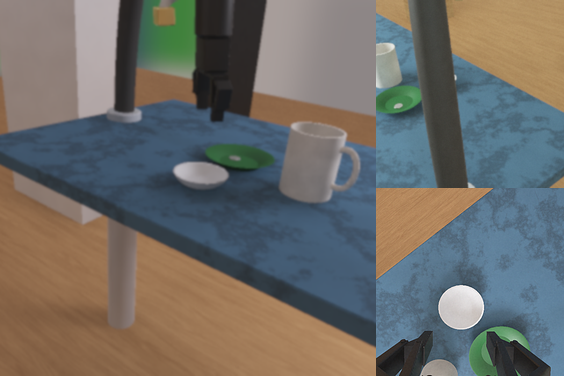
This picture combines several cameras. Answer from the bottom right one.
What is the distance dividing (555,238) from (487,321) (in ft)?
0.78

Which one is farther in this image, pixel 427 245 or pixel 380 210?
pixel 380 210

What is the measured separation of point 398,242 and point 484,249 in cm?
91.2

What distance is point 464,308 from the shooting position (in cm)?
25.7

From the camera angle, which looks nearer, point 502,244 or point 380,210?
point 502,244

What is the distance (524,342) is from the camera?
0.27 meters

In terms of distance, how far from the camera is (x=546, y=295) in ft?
0.91

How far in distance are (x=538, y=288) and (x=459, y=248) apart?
0.20 meters

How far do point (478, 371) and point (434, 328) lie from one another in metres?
0.14

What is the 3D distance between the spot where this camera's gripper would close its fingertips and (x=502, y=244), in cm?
21.0

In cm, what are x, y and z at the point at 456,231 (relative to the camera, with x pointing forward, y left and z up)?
(24.2, 3.0, 10.8)

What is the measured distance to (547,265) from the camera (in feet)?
0.88

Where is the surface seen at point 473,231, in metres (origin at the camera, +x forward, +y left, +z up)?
(0.245, -0.007, 0.108)

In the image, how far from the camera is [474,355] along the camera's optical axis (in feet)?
0.86

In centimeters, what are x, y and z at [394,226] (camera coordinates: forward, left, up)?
(86.3, 60.0, 44.3)

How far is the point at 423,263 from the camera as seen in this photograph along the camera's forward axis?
242mm

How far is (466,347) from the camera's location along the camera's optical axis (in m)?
0.27

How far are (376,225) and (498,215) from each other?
3.438 feet

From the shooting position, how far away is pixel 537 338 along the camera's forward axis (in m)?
0.29

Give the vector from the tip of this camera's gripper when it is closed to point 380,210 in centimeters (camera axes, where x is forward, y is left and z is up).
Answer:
(70.6, 69.2, 63.0)

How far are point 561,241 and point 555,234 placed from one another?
2.2cm

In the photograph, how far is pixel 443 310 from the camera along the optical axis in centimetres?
24.4

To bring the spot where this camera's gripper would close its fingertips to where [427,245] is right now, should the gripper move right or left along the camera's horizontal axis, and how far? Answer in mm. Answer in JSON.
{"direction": "left", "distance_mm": 80}
